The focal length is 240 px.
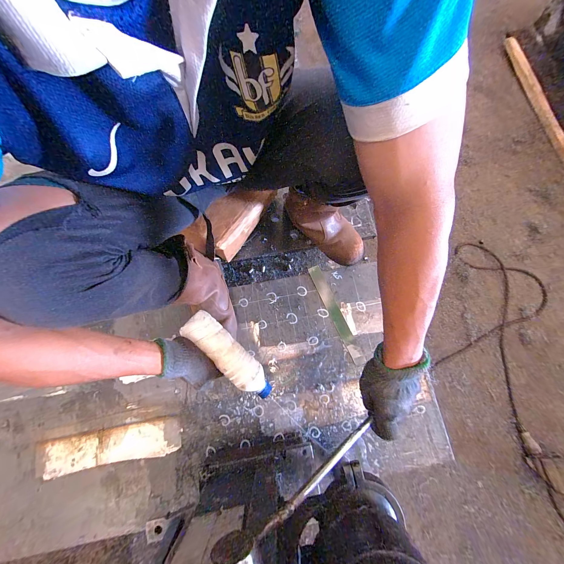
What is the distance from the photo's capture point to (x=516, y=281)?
55.44 inches

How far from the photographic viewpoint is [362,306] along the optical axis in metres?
0.64

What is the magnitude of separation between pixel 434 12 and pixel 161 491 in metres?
0.83

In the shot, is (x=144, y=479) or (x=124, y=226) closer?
(x=124, y=226)

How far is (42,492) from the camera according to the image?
536 millimetres

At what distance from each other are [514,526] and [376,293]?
1545 millimetres

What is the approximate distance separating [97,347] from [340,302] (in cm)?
51.3

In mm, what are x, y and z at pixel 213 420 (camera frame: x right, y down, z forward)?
(-162, 327, 571)

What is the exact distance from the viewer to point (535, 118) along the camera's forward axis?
1604 mm

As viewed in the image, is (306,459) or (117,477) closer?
(306,459)

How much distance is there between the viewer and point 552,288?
1.42 meters

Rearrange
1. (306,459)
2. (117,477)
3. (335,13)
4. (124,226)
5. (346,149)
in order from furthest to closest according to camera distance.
(117,477)
(306,459)
(346,149)
(124,226)
(335,13)

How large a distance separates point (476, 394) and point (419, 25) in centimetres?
166.2

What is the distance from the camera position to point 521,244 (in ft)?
4.71

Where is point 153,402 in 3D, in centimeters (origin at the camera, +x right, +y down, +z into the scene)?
(-31.1, 29.1, 58.3)

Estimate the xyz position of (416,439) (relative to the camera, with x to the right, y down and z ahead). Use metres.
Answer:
(0.319, 0.372, 0.571)

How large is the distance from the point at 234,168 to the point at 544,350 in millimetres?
1895

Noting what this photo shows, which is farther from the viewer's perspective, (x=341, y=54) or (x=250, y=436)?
(x=250, y=436)

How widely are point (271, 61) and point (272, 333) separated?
0.53m

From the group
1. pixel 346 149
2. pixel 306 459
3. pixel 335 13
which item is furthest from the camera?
pixel 306 459

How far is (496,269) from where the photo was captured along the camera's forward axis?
1425mm

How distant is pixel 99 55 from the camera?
138mm

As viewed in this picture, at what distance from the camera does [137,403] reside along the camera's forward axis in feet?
1.90
